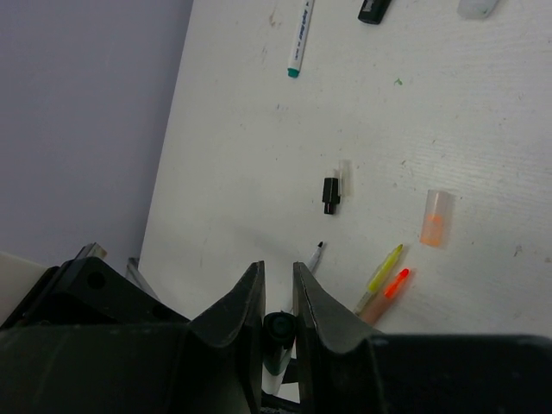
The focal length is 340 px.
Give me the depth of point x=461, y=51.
0.240 m.

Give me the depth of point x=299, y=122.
0.367 m.

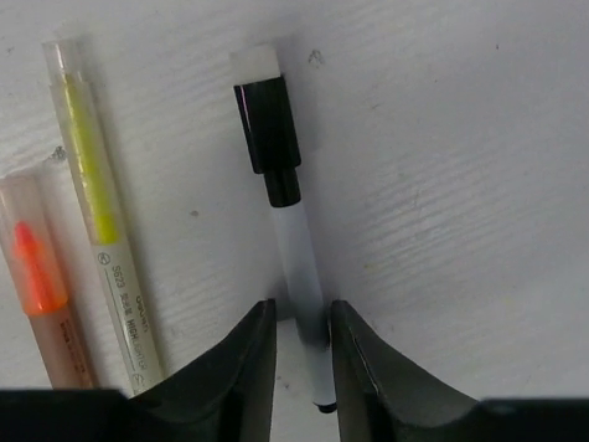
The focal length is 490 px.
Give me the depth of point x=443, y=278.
0.150 m.

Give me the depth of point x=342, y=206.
0.143 m.

